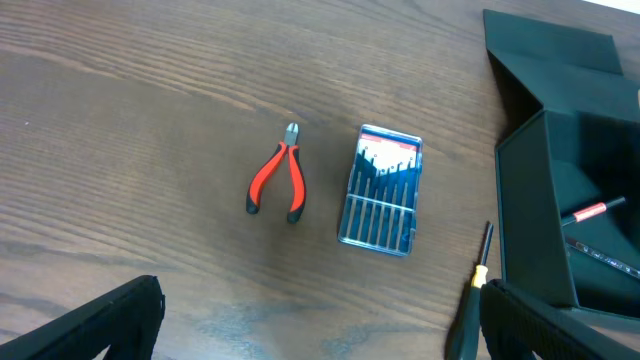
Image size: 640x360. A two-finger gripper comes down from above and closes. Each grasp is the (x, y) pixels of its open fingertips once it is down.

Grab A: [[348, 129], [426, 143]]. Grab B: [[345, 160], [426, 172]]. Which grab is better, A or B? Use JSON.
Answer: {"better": "B", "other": "off_balance"}

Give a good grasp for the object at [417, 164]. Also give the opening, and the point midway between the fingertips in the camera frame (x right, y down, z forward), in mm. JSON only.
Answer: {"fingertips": [[340, 175], [423, 196]], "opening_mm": 90, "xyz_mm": [63, 6, 340]}

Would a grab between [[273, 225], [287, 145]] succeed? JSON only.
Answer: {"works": false, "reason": "slips"}

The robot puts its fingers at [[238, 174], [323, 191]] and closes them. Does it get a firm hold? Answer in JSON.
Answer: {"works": true}

